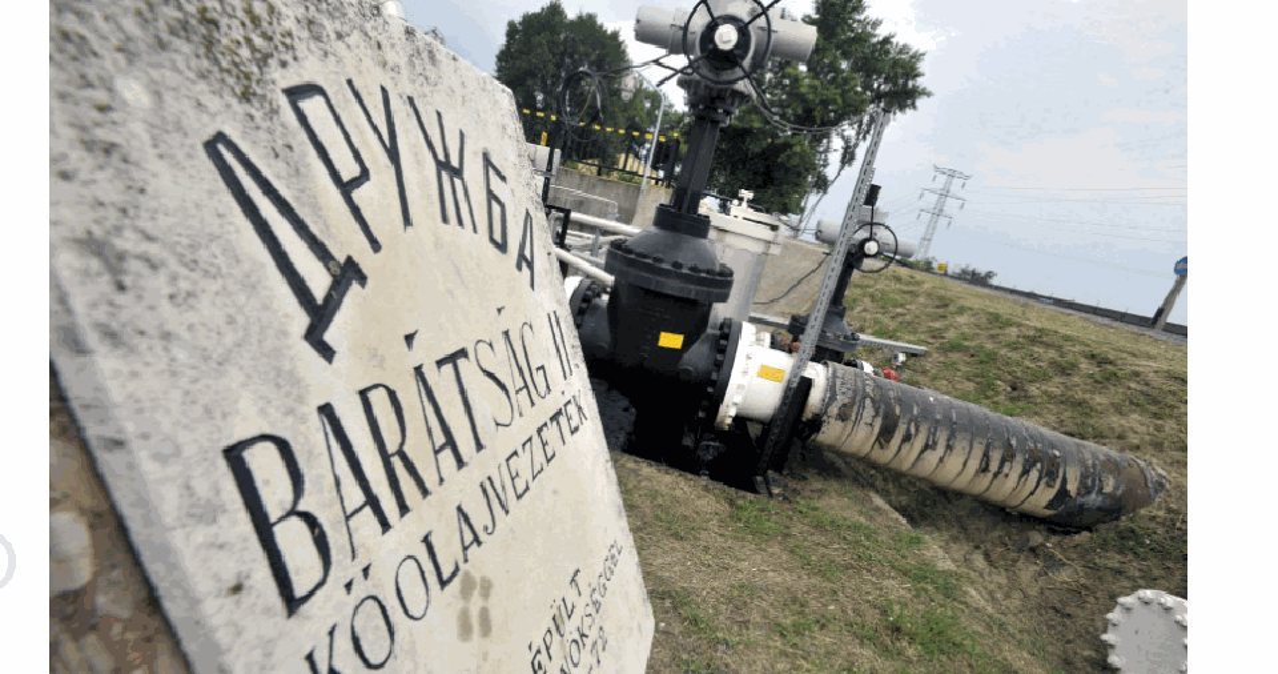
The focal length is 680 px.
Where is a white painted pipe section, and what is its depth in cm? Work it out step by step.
Pixel: (764, 381)
Endpoints: (728, 384), (826, 376)
Apparent size = sqrt((826 - 728)^2 + (384 - 376)^2) = 98 px
Actual size ≈ 63.1 cm
Distance from the camera = focal length * actual size / apparent size = 680 * 63.1 / 98 = 437.8 cm
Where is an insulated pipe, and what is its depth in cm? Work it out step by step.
Pixel: (964, 446)
Endpoints: (732, 374), (1148, 502)
Apparent size = sqrt((1148 - 732)^2 + (502 - 374)^2) = 435 px
Actual size ≈ 275.7 cm
Distance from the camera = focal length * actual size / apparent size = 680 * 275.7 / 435 = 431.0 cm
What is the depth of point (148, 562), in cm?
108.6
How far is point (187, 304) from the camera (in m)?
1.133
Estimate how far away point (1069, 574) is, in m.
4.486
